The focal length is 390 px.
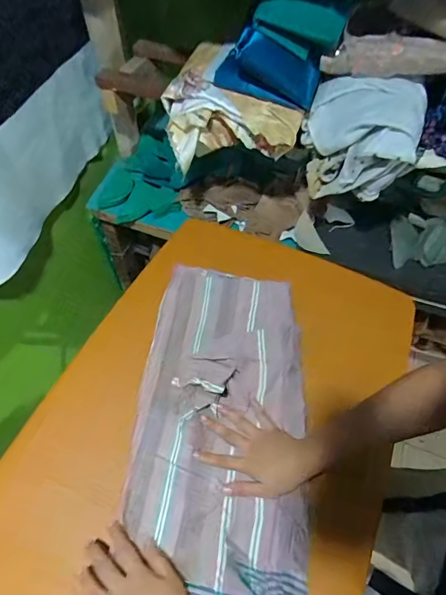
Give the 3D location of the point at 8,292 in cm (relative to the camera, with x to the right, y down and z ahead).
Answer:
(-55.6, -1.2, 101.2)

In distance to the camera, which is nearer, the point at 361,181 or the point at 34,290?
the point at 361,181

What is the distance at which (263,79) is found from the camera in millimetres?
626

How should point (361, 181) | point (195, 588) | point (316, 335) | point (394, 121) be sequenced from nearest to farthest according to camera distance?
point (195, 588) < point (394, 121) < point (361, 181) < point (316, 335)

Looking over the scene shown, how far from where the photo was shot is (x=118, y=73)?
31.43 inches

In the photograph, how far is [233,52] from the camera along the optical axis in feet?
2.183

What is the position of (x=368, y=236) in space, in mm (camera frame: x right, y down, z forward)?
(333, -140, 892)

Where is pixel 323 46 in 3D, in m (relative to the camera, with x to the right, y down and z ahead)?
(0.153, -0.382, 0.595)

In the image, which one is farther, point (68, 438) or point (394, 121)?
point (68, 438)

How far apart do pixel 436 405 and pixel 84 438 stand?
575mm

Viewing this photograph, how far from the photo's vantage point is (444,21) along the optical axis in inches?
21.22

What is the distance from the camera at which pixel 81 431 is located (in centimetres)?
71.1

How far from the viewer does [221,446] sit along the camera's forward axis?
0.536 m

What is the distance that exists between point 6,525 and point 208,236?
1.868ft

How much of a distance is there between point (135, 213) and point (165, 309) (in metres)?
0.406

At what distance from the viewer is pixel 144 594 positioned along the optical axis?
395 millimetres

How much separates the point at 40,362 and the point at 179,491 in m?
0.776

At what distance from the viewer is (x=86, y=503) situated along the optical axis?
0.645 metres

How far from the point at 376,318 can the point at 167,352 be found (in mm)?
407

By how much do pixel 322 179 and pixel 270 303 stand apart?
24.7cm

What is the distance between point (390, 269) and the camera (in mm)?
856

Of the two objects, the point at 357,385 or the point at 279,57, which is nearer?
the point at 279,57

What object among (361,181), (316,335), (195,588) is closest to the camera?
(195,588)
